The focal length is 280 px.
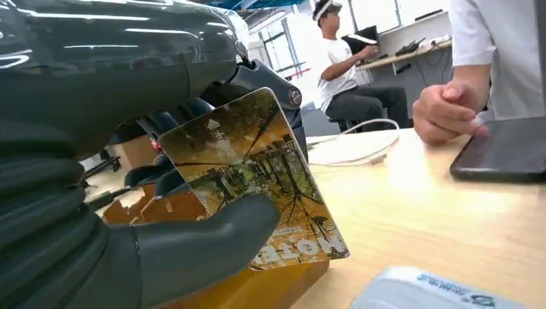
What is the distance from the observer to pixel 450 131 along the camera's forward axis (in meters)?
0.331

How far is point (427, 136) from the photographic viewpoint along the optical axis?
0.346m

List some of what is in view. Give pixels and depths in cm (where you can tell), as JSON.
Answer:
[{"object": "fist", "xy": [447, 109], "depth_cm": 31.5}, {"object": "sensor", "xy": [438, 293]}, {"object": "card", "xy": [251, 174]}]

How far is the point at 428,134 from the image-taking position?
344 mm
